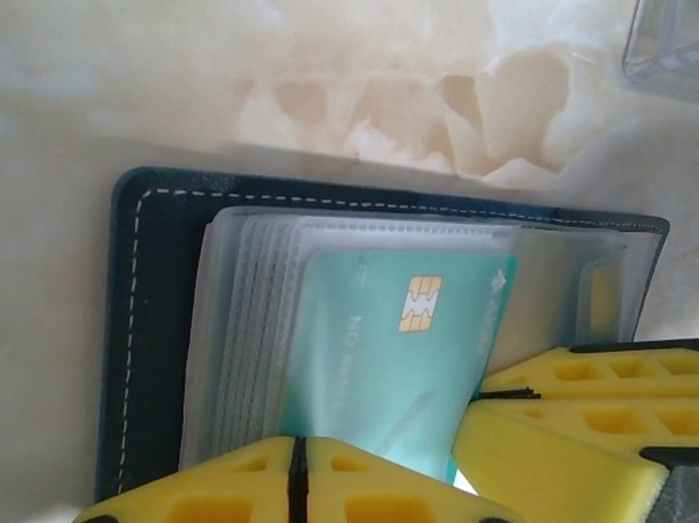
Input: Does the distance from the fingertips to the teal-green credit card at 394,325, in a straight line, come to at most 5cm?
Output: yes
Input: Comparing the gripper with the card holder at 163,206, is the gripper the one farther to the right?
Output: yes
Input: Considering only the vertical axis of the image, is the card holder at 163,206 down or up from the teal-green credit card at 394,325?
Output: up
